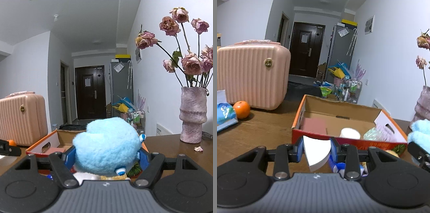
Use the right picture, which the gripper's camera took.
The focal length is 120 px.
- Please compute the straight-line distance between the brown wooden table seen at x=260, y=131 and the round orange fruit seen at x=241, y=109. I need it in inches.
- Around 3.9 inches.
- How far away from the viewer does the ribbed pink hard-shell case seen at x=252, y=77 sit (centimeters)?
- Looks like 35.2 centimeters.
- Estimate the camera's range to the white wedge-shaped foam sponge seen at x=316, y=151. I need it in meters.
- About 0.123 meters from the camera.
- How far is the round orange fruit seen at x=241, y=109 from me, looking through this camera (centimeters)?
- 32.3 centimeters or so.
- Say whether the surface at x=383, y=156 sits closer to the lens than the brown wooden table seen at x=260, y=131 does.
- yep
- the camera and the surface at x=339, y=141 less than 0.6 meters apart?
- yep
